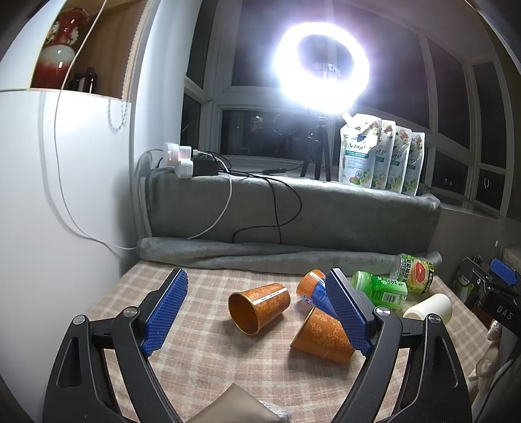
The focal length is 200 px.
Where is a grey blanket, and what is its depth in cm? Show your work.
Location: (201, 254)
Endpoints: (265, 272), (267, 243)
Apparent size = sqrt((267 - 265)^2 + (272 - 243)^2) = 29 px
True size: about 6.4 cm
Distance = focal length * true size / apparent size = 200 * 6.4 / 29 = 44.1 cm
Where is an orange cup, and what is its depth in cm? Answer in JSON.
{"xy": [259, 306], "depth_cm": 25.8}
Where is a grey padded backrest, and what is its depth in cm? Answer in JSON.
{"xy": [344, 218], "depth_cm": 43.2}
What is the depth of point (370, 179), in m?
0.51
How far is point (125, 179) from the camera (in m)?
0.42
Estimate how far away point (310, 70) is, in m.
0.43
